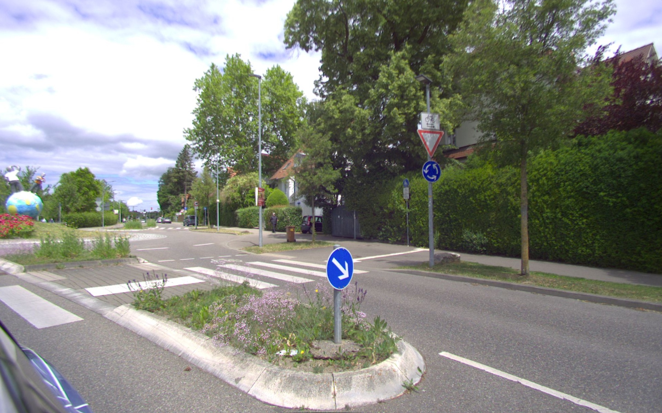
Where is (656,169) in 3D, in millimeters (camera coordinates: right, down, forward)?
(8357, -881, 8704)

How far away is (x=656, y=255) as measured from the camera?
8688 millimetres

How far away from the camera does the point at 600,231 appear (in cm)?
979

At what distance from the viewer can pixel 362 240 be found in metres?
20.8

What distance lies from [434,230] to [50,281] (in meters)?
13.3

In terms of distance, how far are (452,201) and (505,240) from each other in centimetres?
276

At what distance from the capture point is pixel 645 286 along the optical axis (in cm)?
715

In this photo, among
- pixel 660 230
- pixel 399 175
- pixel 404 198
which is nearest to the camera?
pixel 660 230

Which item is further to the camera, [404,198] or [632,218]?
[404,198]

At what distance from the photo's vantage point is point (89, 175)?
53.5 metres

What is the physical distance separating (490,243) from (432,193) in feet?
11.3

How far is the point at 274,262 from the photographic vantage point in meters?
11.4

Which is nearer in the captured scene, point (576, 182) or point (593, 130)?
point (576, 182)

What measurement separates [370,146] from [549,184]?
8.86 meters

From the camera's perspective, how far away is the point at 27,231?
19287 mm

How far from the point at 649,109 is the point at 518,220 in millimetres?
4644

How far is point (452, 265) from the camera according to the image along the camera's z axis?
10384 mm

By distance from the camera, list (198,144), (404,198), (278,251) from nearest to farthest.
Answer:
(278,251) < (404,198) < (198,144)

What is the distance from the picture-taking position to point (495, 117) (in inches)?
303

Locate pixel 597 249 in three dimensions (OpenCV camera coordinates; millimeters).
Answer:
(7716, 1230, 9794)

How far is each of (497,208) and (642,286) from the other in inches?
219

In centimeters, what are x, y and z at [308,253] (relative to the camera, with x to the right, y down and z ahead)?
(-71, 191, 1404)

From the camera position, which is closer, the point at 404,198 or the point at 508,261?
the point at 508,261
